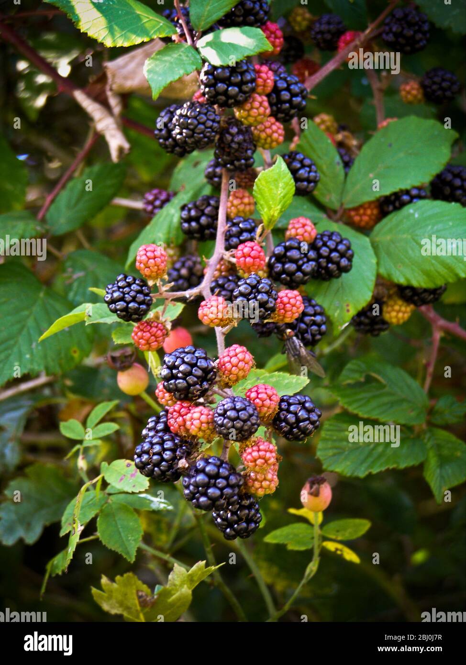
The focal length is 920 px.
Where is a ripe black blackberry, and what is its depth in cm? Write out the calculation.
Location: (212, 484)
Edges: (183, 486), (242, 482)
Apparent size = sqrt((242 - 183)**2 + (486 - 482)**2) = 59 px
Physical size ~ 1.6 cm
Distance = focal length * physical size / apparent size = 920 * 1.6 / 59 = 24.9 cm
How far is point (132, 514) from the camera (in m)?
0.304
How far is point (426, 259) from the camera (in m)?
0.313
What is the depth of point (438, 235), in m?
0.312
